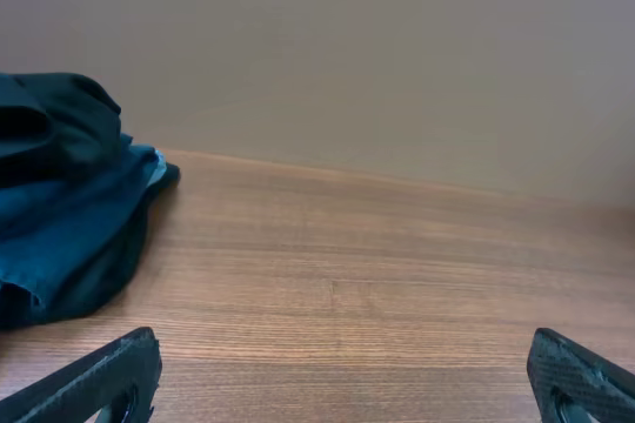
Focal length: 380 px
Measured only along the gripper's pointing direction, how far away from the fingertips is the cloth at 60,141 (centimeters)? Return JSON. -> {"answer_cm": 20.8}
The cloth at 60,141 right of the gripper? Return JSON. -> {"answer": false}
